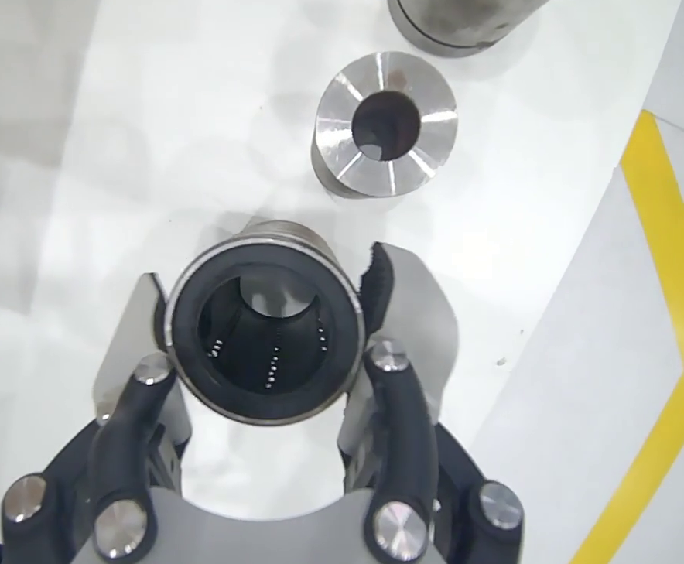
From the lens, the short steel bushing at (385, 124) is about 0.105 metres away.
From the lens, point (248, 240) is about 0.091 metres away.
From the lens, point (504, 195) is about 0.155 metres away.
